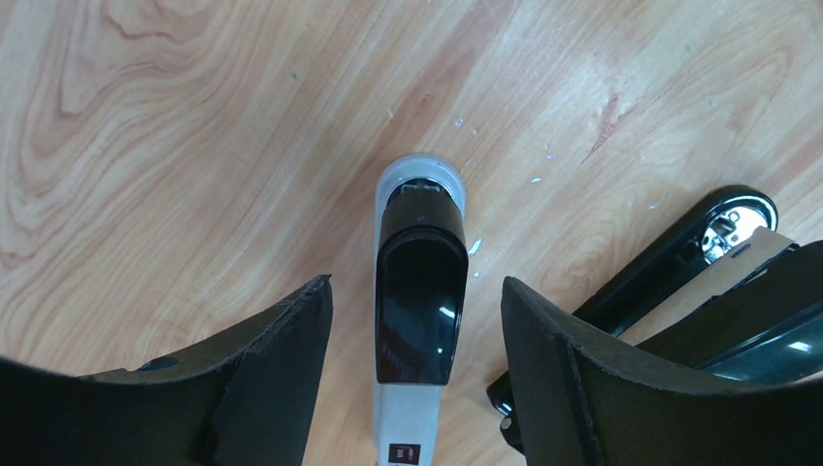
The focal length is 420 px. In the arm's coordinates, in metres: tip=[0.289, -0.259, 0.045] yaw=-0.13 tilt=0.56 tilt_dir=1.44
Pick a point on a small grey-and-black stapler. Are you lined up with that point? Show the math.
Small grey-and-black stapler: at (419, 252)
Where the gripper would land: (415, 285)
Error right in the picture ≈ 0.000 m
Error up in the picture ≈ 0.022 m
Picture right, in the arm's axes = (cos(yaw), sin(yaw)) = (cos(-0.13), sin(-0.13)) = (0.992, -0.130)
Picture up, in the arm's axes = (-sin(yaw), cos(yaw)) = (0.130, 0.992)
Move = error right × picture right + error up × picture up = 0.000 × (0.992, -0.130) + 0.022 × (0.130, 0.992) = (0.003, 0.022) m
New position = tip + move = (0.289, -0.259) + (0.003, 0.022) = (0.292, -0.237) m
Distance to move = √(0.003² + 0.022²) = 0.022 m
Lined up (within 0.02 m)? 0.022 ≥ 0.02, so no
